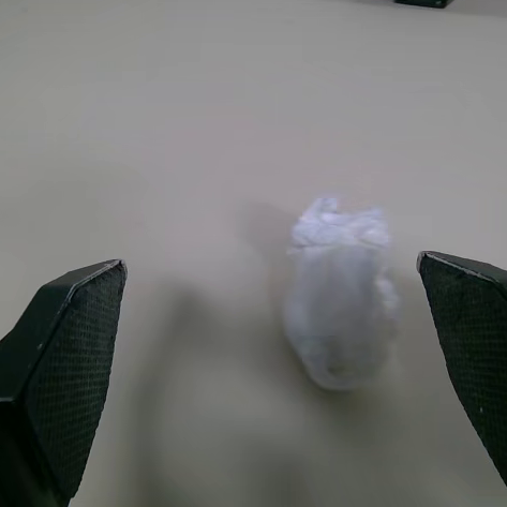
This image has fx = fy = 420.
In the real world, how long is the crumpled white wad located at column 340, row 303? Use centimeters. roughly 4.9 centimeters
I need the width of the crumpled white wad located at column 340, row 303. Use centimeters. roughly 3.2 centimeters
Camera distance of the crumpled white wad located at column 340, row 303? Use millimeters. roughly 113 millimeters
